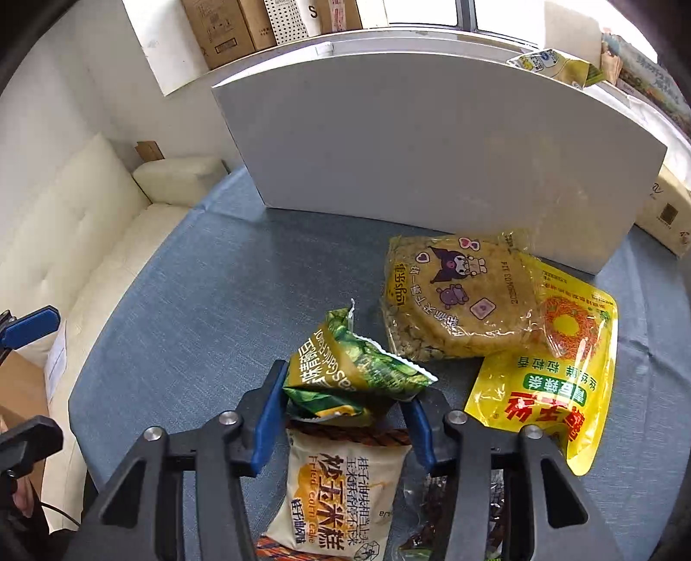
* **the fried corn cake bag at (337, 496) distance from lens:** 0.082m
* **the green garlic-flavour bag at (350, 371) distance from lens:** 0.088m
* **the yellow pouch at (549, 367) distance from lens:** 0.096m
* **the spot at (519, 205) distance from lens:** 0.130m
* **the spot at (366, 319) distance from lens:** 0.148m
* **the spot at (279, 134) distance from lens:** 0.154m
